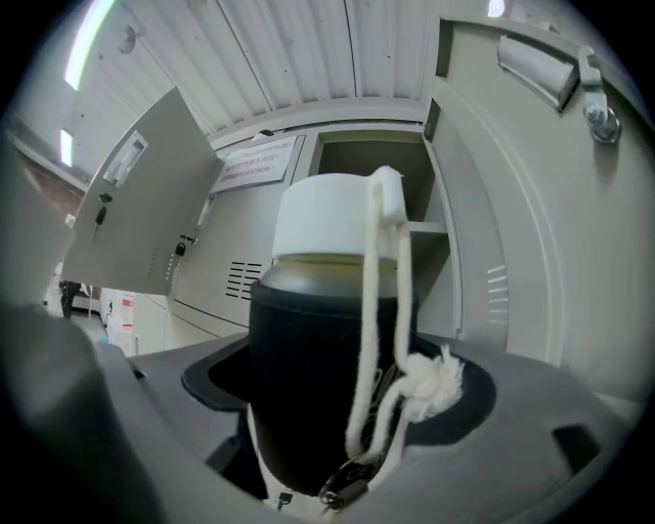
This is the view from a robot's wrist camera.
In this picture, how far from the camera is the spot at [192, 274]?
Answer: 26.0 cm.
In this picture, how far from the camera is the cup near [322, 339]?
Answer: 6.6 cm.
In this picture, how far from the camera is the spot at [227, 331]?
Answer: 21.3 cm.
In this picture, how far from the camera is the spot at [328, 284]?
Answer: 7.6 cm.
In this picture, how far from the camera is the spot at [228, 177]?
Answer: 32.0 cm.
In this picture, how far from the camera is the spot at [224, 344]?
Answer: 8.2 cm.
